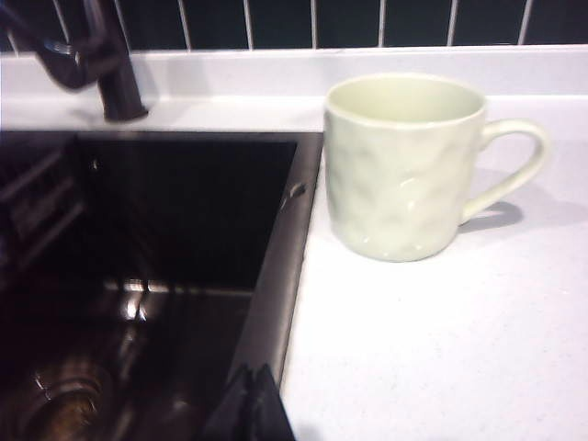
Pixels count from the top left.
1. How wide must the gripper open to fit around the mug?
Side to side, the width of the mug is about 0.124 m.
2. Distance, the mug near (404,165) to the white speckled tabletop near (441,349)?
The vector from the mug to the white speckled tabletop has a length of 0.093 m.
